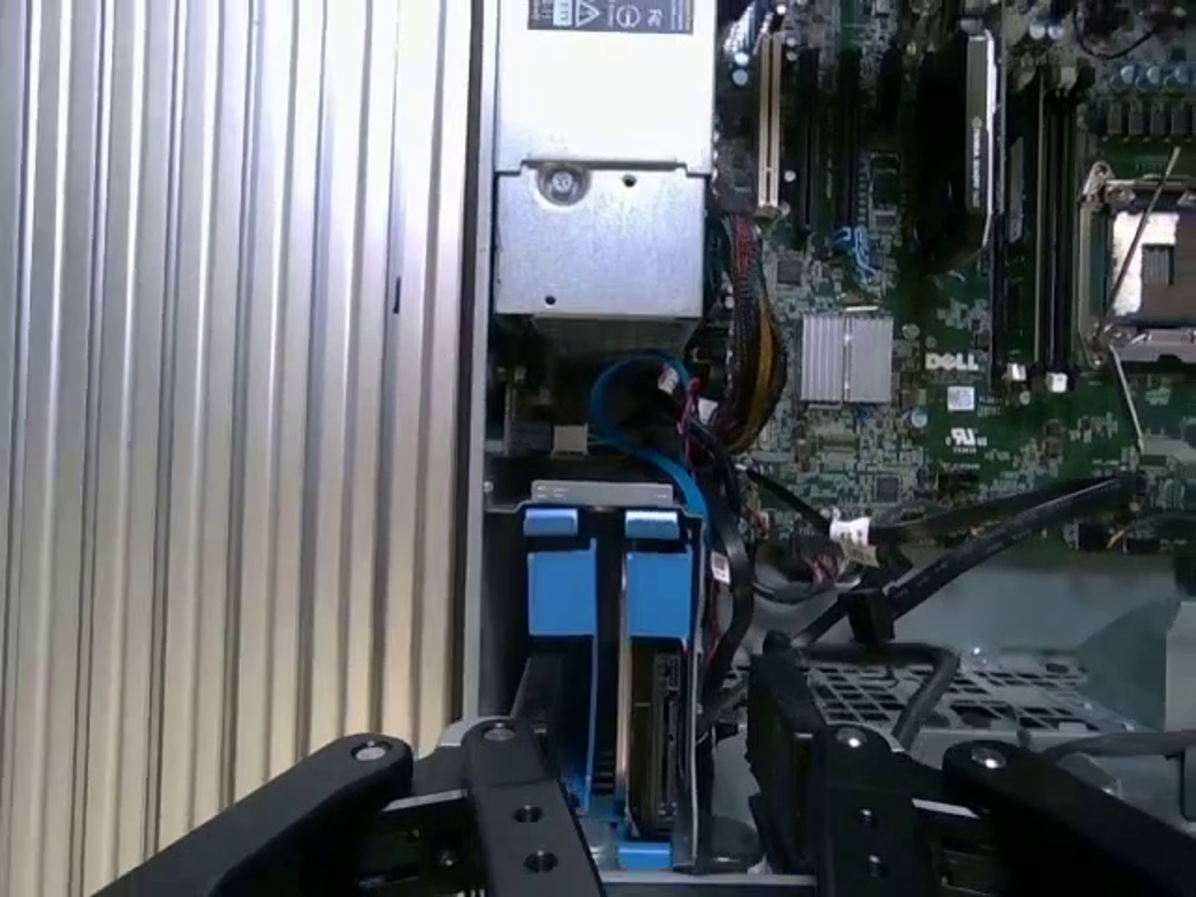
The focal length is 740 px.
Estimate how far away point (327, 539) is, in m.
0.387
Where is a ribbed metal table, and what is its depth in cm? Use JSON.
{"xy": [225, 451], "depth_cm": 38.7}
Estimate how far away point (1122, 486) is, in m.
0.221
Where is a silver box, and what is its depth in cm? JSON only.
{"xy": [604, 187], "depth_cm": 22.0}
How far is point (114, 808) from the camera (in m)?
0.387
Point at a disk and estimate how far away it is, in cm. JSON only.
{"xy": [654, 740], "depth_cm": 23.5}
